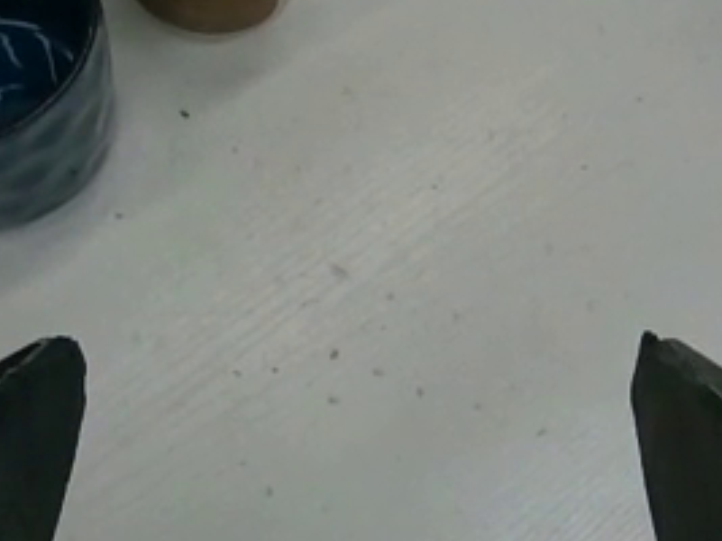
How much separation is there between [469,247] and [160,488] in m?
0.134

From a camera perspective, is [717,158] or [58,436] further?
[717,158]

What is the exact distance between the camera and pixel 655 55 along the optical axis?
408 millimetres

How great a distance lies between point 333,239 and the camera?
0.374m

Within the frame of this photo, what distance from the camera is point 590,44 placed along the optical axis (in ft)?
1.330

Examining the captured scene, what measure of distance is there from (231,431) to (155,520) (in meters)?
0.037

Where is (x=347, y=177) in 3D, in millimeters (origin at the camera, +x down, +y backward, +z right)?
(-34, -380, -5)

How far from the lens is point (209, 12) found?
36.3cm

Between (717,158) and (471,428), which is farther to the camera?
(717,158)

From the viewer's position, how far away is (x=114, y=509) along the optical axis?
34.3 cm

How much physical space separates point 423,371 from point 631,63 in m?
0.149

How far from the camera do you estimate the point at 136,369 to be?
354mm

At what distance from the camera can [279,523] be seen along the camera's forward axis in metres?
0.348

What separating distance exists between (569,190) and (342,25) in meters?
0.105

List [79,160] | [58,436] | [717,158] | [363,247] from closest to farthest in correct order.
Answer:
[58,436], [79,160], [363,247], [717,158]

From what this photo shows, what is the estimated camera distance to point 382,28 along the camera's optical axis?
1.300 ft

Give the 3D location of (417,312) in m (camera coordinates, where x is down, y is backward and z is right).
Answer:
(0.014, -0.370, 0.020)

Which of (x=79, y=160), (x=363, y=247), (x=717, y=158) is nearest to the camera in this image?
(x=79, y=160)

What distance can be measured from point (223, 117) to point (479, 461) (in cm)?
15.1

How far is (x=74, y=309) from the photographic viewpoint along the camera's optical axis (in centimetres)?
35.7

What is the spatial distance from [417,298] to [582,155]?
0.281ft

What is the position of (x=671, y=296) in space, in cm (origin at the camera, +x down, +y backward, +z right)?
(0.9, -38.4, 11.4)
